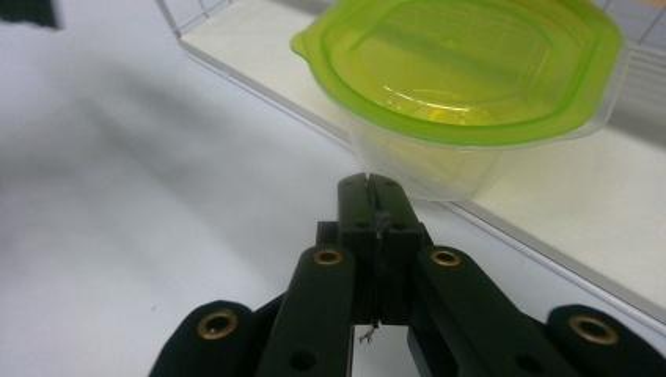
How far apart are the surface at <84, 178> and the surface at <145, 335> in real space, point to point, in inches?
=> 4.4 inches.
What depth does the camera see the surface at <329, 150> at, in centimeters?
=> 19.9 centimeters.
